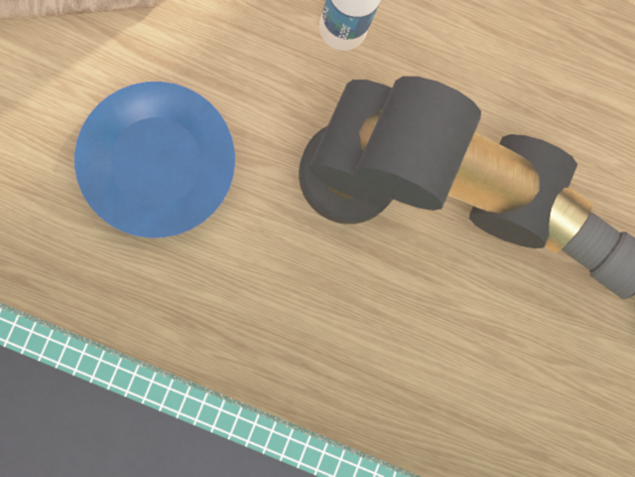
The camera depth at the spot at [613, 281] is 1125 millimetres.
The camera depth at the plate at [154, 159] is 1186 millimetres.
The z-distance from the camera to the spot at [125, 161] is 1182 millimetres.
The spot at [224, 141] appears at a camera distance of 1186 millimetres.
The spot at [29, 426] has a depth from the camera of 1744 millimetres.
The distance of the spot at [568, 321] from the spot at [251, 450] is about 757 millimetres.
